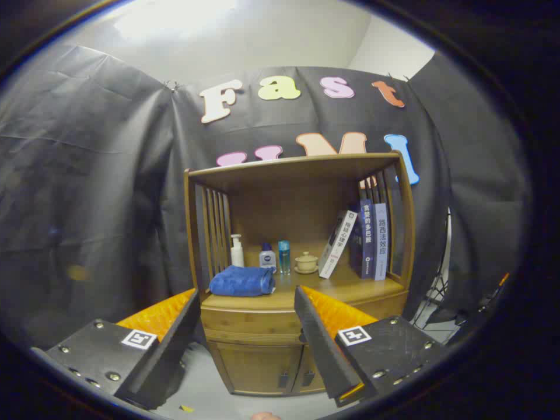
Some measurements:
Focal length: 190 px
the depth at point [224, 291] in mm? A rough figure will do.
456 mm
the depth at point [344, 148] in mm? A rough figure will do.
834 mm
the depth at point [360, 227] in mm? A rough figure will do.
549 mm
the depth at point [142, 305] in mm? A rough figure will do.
528 mm
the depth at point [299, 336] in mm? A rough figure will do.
372 mm
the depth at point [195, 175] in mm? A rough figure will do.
432 mm
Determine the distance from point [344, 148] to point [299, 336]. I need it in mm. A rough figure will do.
865 mm
